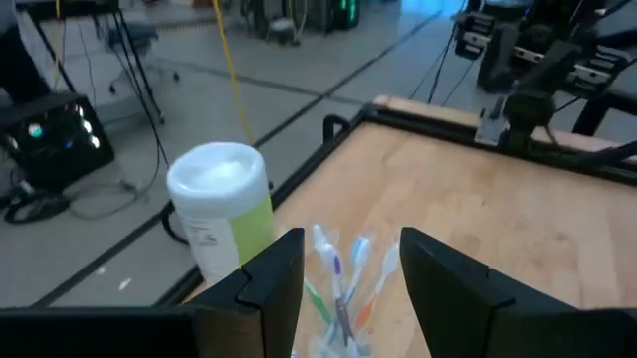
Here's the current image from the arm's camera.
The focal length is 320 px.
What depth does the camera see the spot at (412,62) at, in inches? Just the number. 141.9
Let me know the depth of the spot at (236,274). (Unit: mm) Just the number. 72
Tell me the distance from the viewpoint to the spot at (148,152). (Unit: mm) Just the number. 2381
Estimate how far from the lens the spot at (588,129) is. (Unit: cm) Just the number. 88.7
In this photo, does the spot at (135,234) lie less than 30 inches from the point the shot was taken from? No.
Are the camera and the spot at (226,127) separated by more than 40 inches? Yes.
